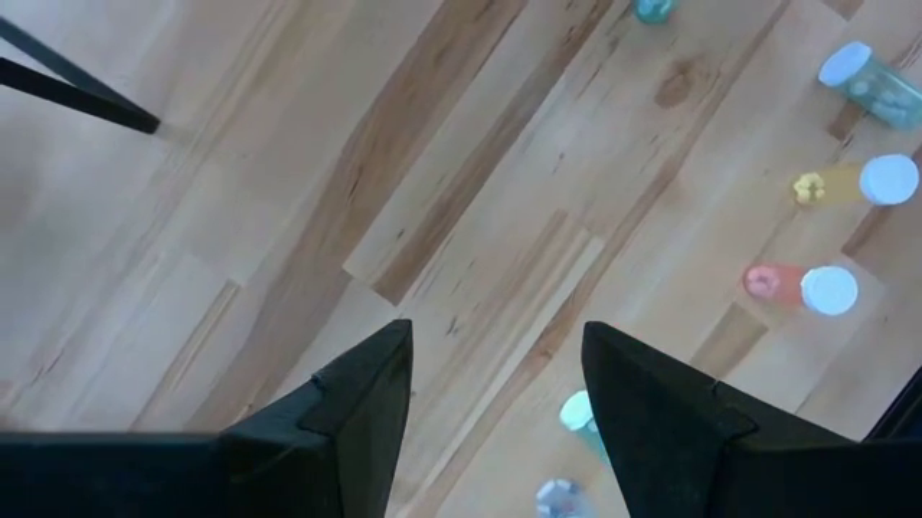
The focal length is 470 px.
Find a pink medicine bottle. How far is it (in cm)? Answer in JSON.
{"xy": [817, 288], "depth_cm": 24.9}
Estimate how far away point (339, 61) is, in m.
0.29
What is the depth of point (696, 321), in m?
0.31
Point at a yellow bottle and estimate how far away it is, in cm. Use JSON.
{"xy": [882, 180], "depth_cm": 24.6}
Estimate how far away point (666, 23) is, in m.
0.30
